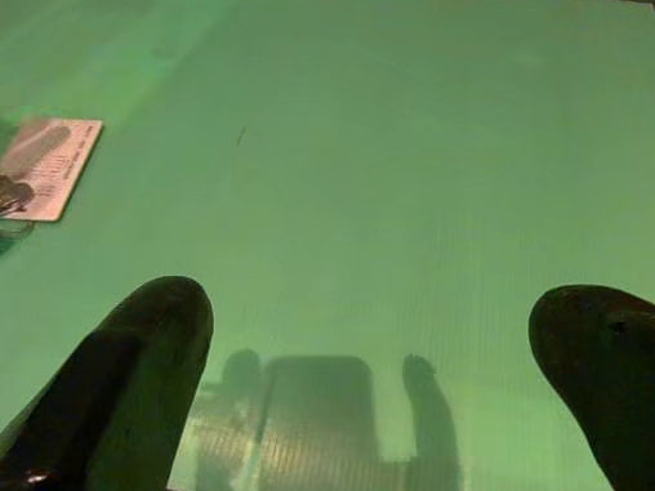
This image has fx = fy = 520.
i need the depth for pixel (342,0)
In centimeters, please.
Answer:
43.5 centimetres
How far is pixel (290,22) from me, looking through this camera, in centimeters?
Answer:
41.3 centimetres
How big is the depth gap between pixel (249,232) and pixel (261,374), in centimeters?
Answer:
4.9 centimetres
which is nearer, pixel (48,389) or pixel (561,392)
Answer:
pixel (48,389)
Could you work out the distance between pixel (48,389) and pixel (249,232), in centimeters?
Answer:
22.3 centimetres
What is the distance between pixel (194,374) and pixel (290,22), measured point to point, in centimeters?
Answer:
37.5 centimetres
